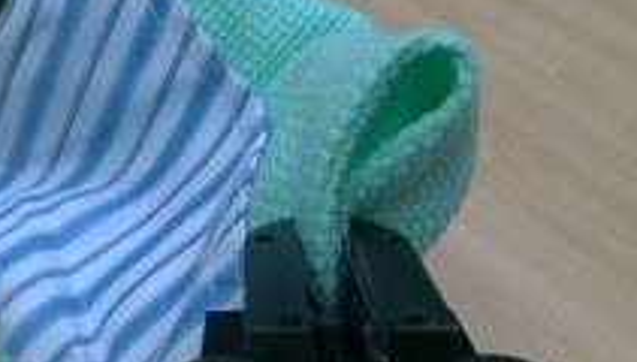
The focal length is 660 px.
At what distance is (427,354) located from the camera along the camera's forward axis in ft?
0.239

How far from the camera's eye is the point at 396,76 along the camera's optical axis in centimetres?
10.0

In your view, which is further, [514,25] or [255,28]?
[514,25]

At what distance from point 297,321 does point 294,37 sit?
7.5 cm

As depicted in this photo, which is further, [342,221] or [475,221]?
[475,221]

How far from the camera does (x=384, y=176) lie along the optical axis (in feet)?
0.326

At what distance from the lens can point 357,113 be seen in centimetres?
9.6

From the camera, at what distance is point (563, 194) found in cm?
27.6

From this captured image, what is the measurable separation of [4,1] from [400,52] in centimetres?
9.0

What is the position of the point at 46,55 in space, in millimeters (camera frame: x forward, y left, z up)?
(145, 61, 28)

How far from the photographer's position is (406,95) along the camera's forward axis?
0.104 m

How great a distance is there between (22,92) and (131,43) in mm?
29

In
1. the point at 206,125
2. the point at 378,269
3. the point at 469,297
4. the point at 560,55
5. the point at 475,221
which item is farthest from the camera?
the point at 560,55

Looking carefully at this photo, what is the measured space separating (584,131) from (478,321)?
117 millimetres

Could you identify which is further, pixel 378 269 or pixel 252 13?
pixel 252 13

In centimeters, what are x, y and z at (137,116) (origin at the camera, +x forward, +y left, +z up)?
(14.4, 4.0, 1.4)

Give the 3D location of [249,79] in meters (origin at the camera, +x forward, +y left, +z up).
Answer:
(0.140, 0.015, 0.021)

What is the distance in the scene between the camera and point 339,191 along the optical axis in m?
0.096

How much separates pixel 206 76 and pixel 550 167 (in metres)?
0.189

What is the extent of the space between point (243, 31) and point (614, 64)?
25.3cm

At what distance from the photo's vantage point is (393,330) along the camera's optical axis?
7.2 centimetres

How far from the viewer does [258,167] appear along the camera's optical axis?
0.122 metres

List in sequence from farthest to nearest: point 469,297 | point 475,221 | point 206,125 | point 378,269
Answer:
point 475,221
point 469,297
point 206,125
point 378,269
